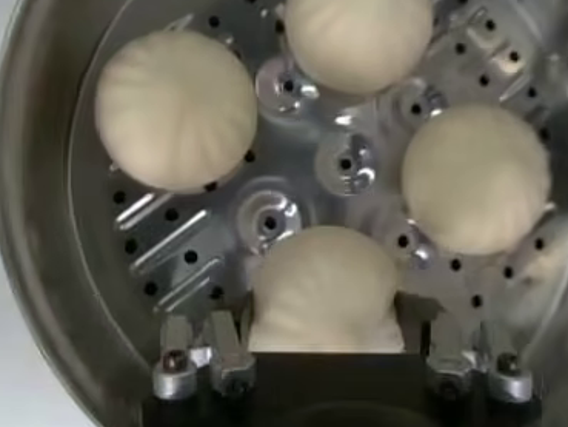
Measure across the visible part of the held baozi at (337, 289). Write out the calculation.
Physical span ~ 6.5 cm
Edge pixels: (253, 289), (396, 289)
Apparent span = 396 - 253 = 143 px
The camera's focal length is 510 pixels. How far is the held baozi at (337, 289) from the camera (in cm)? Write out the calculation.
Distance = focal length * physical span / apparent span = 510 * 6.5 / 143 = 23.2 cm
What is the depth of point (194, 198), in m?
0.255
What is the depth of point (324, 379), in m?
0.151
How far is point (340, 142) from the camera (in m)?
0.269
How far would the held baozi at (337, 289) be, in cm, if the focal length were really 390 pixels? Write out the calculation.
Distance = focal length * physical span / apparent span = 390 * 6.5 / 143 = 17.7 cm
